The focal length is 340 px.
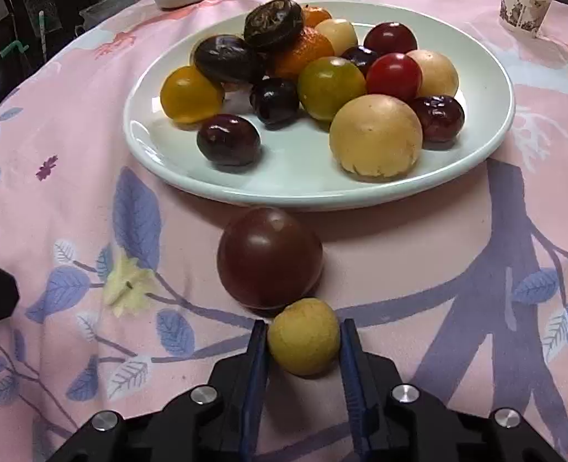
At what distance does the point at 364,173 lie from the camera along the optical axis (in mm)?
155

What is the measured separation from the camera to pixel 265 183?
17.2 cm

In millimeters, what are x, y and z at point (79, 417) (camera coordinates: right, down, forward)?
(-93, 81, 114)

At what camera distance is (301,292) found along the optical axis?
0.126m

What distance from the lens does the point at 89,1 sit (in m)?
1.165

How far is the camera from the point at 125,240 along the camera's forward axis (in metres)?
0.168

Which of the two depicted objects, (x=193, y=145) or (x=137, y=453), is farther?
(x=193, y=145)

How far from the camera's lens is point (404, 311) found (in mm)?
129

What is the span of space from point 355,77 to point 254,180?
0.259 ft

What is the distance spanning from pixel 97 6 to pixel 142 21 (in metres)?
0.665

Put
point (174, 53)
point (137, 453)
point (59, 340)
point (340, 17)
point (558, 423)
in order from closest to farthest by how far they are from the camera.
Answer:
point (137, 453) < point (558, 423) < point (59, 340) < point (174, 53) < point (340, 17)

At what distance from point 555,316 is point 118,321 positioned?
200mm

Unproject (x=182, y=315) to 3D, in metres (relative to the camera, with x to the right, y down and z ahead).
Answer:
(-0.045, 0.037, 0.141)

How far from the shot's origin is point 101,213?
18.6cm

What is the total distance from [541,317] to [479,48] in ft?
0.629

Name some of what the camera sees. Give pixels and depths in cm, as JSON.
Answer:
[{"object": "white plate", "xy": [311, 199], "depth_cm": 12.6}, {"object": "large dark red fruit", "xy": [270, 257], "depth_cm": 11.8}, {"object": "paper cup", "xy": [526, 8], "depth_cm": 24.9}, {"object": "small yellow fruit", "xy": [303, 345], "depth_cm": 10.9}]

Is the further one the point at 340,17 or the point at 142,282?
the point at 340,17

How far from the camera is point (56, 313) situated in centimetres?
14.8
